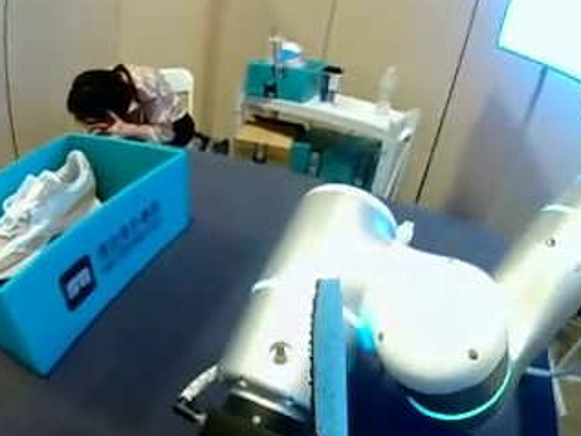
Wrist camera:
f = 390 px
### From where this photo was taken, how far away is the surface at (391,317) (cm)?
Around 25.1 centimetres

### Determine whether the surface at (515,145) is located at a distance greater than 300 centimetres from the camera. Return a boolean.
False

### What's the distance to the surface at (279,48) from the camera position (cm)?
Around 174.6 centimetres

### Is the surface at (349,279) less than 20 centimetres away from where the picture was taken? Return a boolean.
False

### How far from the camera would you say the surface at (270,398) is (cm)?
Around 24.1 centimetres

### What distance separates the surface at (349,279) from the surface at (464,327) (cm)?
Around 9.4 centimetres

